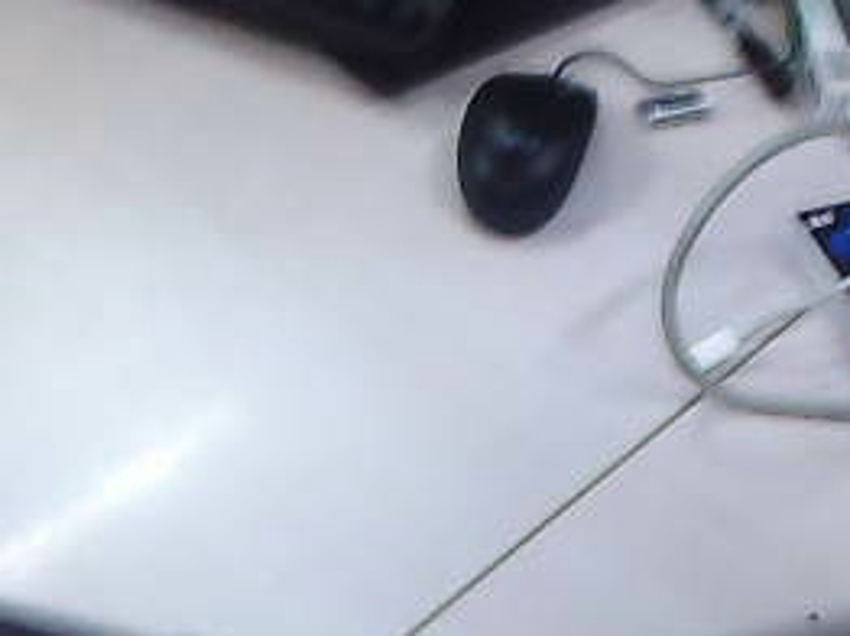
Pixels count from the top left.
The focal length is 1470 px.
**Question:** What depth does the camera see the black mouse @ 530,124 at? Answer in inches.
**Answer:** 27.1

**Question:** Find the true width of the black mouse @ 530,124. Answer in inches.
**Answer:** 2.2

